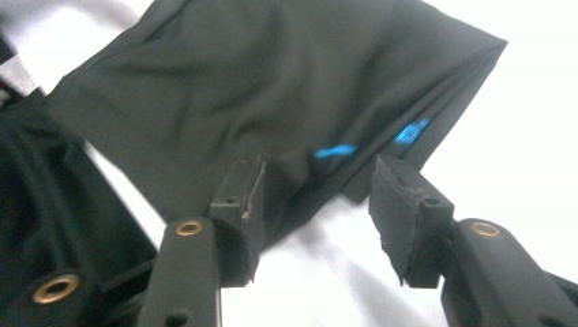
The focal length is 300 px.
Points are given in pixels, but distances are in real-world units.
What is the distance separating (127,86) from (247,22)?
8.7 centimetres

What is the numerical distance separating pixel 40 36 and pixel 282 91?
0.826 feet

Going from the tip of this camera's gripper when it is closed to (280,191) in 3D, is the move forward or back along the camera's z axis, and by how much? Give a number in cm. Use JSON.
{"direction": "forward", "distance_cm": 2.4}

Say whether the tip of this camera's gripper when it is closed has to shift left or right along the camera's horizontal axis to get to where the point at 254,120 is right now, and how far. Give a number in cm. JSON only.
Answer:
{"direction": "left", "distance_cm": 2.8}

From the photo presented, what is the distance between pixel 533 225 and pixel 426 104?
7.1 cm

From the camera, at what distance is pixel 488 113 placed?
151mm

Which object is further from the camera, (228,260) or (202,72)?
(202,72)

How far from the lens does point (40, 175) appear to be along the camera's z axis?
0.214 metres

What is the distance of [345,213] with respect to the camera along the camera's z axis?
143 mm

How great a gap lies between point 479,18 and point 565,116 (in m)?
0.077

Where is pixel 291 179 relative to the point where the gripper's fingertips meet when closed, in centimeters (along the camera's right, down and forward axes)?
(-0.8, 0.1, 2.7)

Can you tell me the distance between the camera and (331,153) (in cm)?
14.9

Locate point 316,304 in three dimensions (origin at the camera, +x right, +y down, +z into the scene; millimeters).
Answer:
(12, 61, 128)

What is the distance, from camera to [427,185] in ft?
0.253

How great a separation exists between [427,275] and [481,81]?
0.129 m

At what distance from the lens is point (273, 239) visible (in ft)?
0.468

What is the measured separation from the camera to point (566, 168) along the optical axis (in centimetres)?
13.3

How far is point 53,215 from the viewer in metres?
0.196

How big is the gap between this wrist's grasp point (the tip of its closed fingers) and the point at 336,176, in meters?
0.036

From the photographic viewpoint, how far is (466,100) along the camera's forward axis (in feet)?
0.497

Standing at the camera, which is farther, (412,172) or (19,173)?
(19,173)

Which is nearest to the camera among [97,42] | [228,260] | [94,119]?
[228,260]

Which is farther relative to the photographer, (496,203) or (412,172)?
(496,203)

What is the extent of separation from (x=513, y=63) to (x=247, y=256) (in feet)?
0.581

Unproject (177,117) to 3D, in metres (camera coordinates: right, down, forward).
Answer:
(-0.066, -0.027, 0.176)

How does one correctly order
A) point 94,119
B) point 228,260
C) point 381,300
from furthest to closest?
point 94,119, point 381,300, point 228,260

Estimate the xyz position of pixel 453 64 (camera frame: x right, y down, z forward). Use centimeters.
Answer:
(8.8, -5.3, 15.8)
